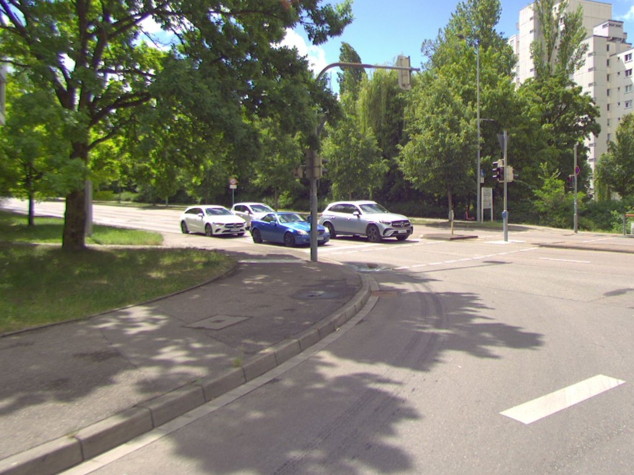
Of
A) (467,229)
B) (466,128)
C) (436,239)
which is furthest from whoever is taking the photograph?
(466,128)

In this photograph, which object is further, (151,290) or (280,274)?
(280,274)

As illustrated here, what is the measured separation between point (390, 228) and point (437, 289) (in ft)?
36.9

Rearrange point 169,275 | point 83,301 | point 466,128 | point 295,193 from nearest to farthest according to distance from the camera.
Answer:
point 83,301 < point 169,275 < point 466,128 < point 295,193

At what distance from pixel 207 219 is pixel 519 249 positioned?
48.1 feet

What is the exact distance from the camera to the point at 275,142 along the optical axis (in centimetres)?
4258

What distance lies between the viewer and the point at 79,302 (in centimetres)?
741

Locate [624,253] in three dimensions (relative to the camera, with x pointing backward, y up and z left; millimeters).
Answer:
(-14620, -483, -9200)

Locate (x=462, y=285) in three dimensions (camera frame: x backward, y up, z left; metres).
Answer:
(-9.75, -0.89, -2.79)

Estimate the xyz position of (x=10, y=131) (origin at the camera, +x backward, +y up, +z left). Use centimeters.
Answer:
(-790, 148, 438)

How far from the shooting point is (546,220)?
3038 cm

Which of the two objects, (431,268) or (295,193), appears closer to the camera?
(431,268)

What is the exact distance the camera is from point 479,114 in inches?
1355

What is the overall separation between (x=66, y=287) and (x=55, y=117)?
2.47m

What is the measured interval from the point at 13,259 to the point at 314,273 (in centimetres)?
620

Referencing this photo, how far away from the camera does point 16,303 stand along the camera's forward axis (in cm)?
746

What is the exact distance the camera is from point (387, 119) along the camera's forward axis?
40.8 m

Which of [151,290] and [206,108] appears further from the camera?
[206,108]

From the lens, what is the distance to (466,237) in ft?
70.0

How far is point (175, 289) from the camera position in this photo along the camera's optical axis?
8.48 meters

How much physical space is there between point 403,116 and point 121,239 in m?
24.6

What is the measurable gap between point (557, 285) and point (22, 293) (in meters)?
9.04

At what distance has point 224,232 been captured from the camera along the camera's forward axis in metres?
24.8
